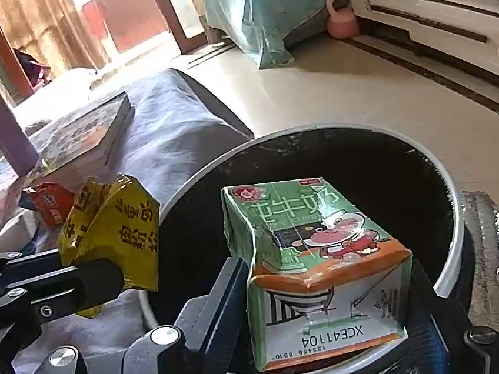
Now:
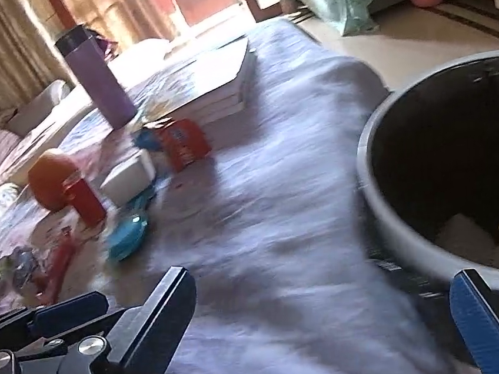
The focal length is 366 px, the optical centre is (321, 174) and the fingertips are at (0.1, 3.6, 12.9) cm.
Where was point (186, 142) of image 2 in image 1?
[56, 205]
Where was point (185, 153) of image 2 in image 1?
[56, 215]
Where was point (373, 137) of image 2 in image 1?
[165, 220]
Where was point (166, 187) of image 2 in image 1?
[42, 244]
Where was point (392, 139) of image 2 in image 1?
[192, 216]
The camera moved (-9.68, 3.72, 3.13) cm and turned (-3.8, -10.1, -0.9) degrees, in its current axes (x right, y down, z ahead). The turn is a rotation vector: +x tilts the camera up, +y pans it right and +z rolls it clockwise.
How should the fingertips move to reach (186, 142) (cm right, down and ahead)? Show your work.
Same point in image 1: (56, 205)
Lens distortion: too large to triangulate
Depth by eye: about 33.3 cm
Right of the camera: about -13.0 cm
Down from the camera: about -3.1 cm
Offset = (right, down, depth) - fingertips = (-13.0, -3.1, 33.3) - (0.1, 3.6, 12.9) = (-13.1, -6.7, 20.4) cm
Between the fingers? no
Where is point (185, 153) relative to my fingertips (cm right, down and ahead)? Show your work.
Same point in image 1: (56, 215)
Lens distortion: too large to triangulate
Depth by eye: about 33.7 cm
Right of the camera: about -13.2 cm
Down from the camera: about -2.0 cm
Offset = (right, down, depth) - fingertips = (-13.2, -2.0, 33.7) - (0.1, 3.6, 12.9) = (-13.3, -5.6, 20.8) cm
Between the fingers? no
